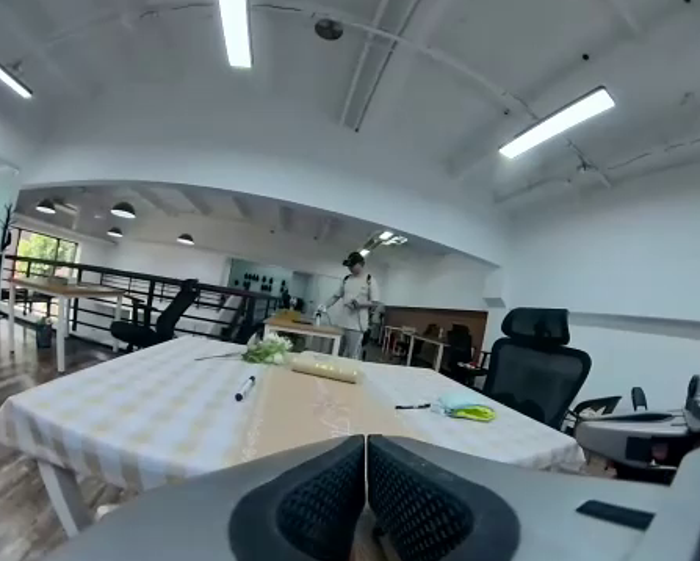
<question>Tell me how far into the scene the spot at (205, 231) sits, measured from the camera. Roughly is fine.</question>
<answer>approximately 484 cm</answer>
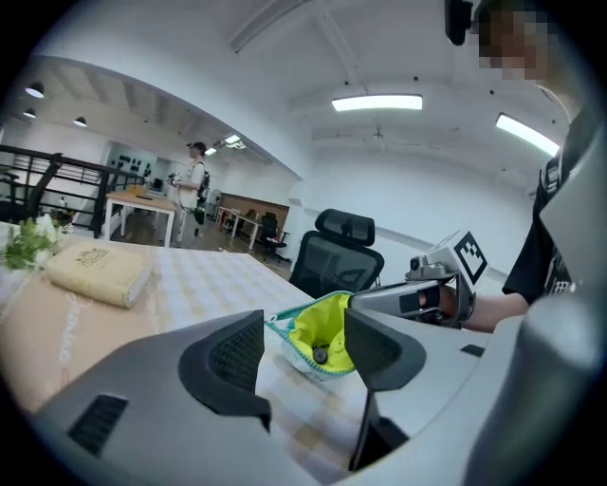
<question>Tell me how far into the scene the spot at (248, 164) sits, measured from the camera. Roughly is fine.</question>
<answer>approximately 479 cm</answer>
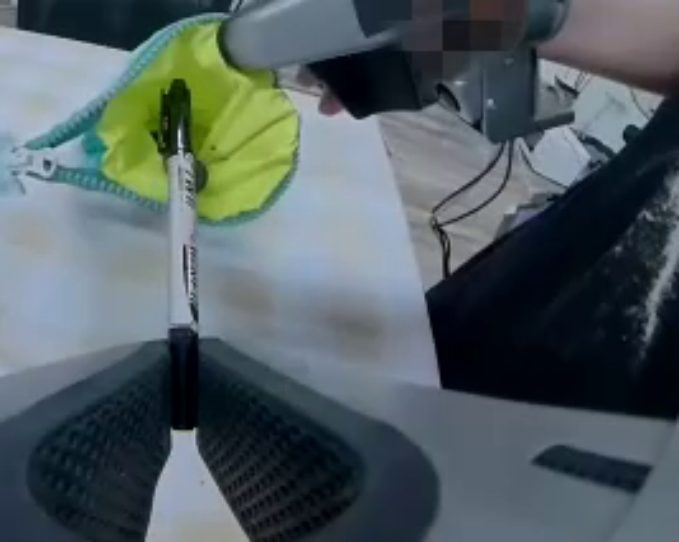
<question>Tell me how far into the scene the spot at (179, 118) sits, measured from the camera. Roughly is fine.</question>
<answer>approximately 12 cm</answer>
